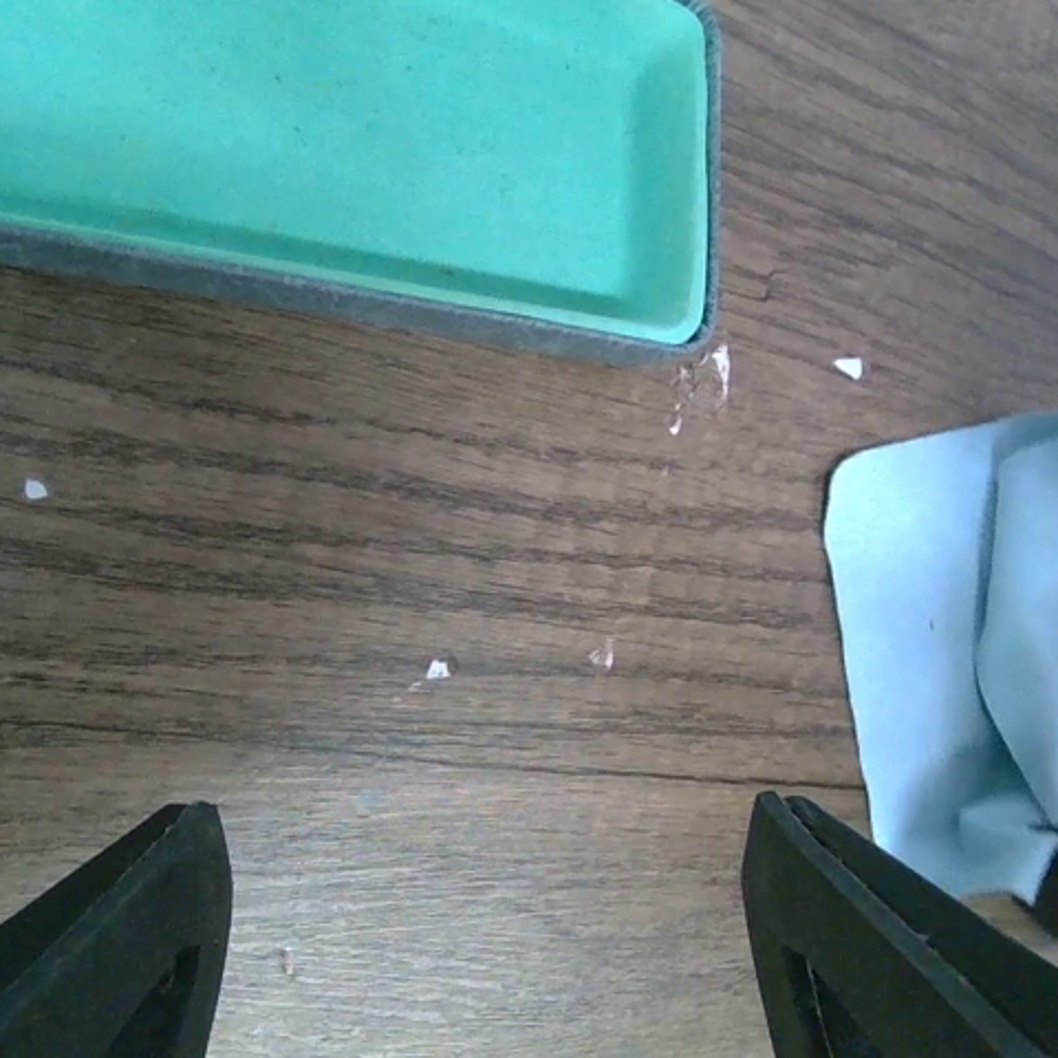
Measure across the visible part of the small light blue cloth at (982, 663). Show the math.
Actual span ≈ 10.4 cm
Opposite edges: (942, 436), (1025, 900)
Apparent span = √((1025 − 942)² + (900 − 436)²) = 471 px
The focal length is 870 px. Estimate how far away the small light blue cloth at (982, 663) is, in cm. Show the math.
Depth = focal length × actual span / apparent span = 870 × 10.4 / 471 = 19.2 cm
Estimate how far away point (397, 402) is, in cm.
14.7
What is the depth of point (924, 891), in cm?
6.9
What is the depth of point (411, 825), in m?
0.147
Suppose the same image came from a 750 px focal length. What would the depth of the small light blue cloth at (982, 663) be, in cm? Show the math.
Depth = focal length × actual span / apparent span = 750 × 10.4 / 471 = 16.6 cm
